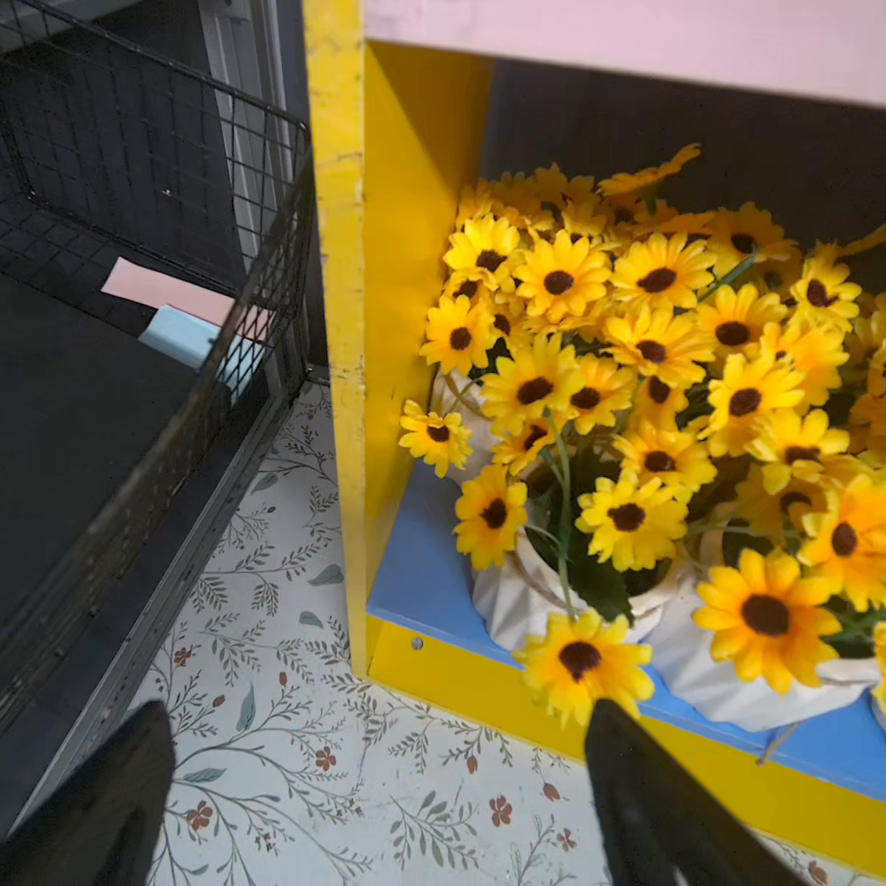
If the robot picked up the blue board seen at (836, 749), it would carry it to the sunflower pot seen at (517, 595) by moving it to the left in the frame.
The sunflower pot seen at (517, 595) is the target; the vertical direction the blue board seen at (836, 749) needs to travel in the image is up.
